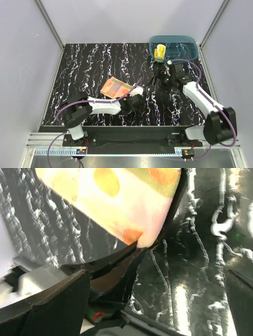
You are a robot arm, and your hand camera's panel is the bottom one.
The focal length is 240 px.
Input: If the end effector travels 10 centimeters straight along where it's pointed, does it stop short of the polka-dot towel at (103,174)? (Y/N)
Output: Y.
Input: how far left or right do the fingers have to go to be in line with the polka-dot towel at (103,174)
(in cm)
Output: Left 7.0 centimeters.
